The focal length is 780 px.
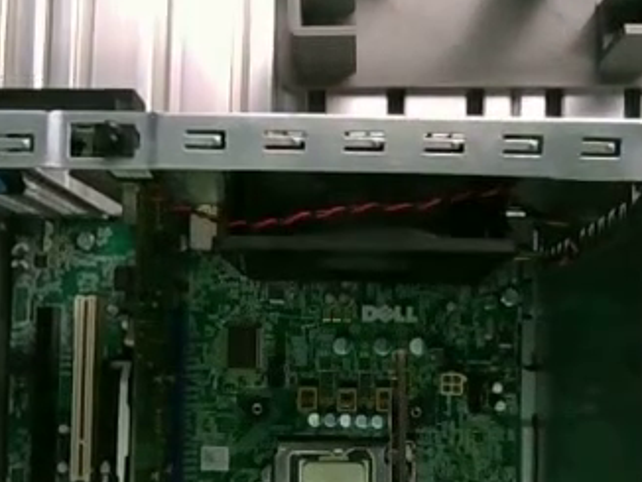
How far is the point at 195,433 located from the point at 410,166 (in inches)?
7.94

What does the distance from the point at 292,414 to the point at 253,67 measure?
174 mm

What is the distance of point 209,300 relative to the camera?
0.374 m

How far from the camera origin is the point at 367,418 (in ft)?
1.179

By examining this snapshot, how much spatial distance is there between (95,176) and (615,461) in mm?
189

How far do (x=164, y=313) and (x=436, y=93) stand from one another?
17.4cm

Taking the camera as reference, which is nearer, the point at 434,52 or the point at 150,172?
the point at 150,172

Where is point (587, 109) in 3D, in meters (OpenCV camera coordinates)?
(0.133, -0.065, 0.395)

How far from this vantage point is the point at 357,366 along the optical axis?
14.41 inches

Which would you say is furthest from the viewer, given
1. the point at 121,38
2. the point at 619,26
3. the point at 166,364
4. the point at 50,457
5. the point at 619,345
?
the point at 121,38

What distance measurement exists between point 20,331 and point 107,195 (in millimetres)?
99

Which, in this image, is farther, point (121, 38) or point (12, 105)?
point (121, 38)

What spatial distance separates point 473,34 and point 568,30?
47mm

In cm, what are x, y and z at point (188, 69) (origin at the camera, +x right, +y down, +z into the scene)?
(-6.6, -8.4, 40.7)

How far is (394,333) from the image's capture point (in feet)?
1.207

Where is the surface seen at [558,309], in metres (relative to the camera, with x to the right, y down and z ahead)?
(0.103, 0.030, 0.333)

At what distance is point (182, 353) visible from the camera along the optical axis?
1.188ft

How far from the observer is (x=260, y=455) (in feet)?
1.186

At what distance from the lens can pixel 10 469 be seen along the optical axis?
36.3 cm

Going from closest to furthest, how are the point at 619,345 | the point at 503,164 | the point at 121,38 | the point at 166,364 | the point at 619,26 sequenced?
1. the point at 503,164
2. the point at 619,345
3. the point at 166,364
4. the point at 619,26
5. the point at 121,38

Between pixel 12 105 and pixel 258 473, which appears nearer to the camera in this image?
pixel 12 105

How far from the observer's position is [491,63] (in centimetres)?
39.5

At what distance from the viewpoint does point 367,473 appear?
1.156ft
